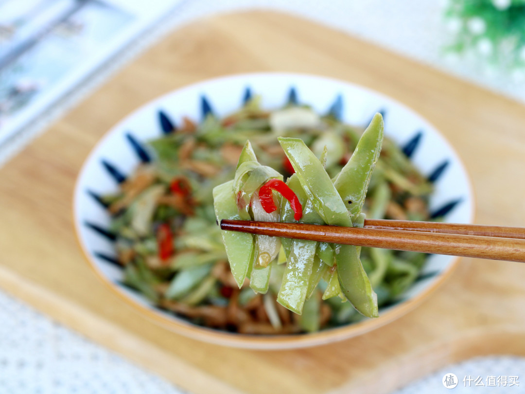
<question>How far is the red chili slice at (285, 194) from me, looking through this camera?</question>
<answer>0.231 m</answer>
